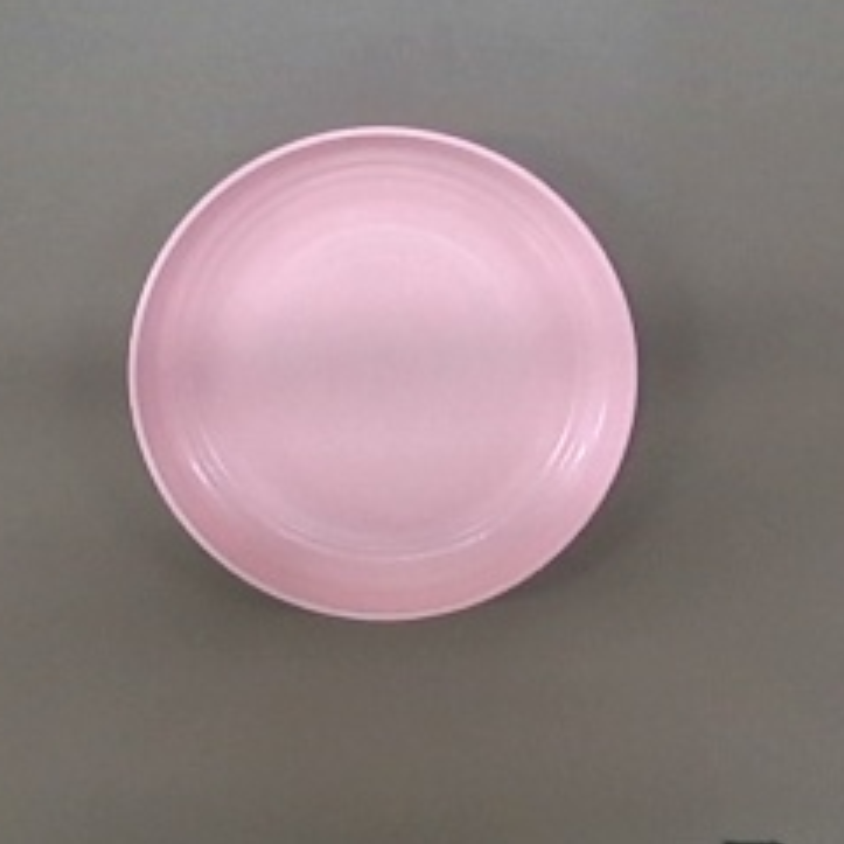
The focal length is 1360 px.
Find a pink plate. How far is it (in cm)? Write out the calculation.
Location: (379, 372)
Edge pixels: (127, 374), (635, 374)
Size in pixels = 635 − 127 = 508 px
True size ≈ 19.9 cm
Distance from the camera = focal length × true size / size in pixels = 1360 × 19.9 / 508 = 53.3 cm
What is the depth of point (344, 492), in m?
0.56
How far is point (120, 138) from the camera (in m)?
0.54
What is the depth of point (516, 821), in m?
0.60
